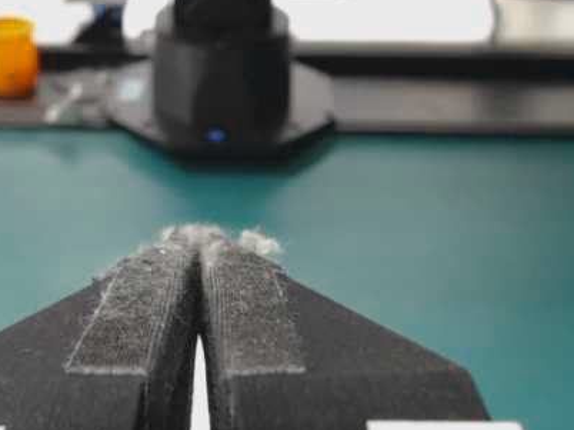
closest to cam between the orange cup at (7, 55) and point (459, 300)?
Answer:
Point (459, 300) is nearer the lens.
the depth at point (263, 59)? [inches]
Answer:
About 29.6 in.
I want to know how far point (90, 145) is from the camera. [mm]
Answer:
I'd estimate 789 mm.
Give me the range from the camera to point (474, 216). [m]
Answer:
The depth is 0.730 m.
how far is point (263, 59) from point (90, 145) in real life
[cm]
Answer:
Just about 16.8 cm.
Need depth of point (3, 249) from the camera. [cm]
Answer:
65.0 cm.
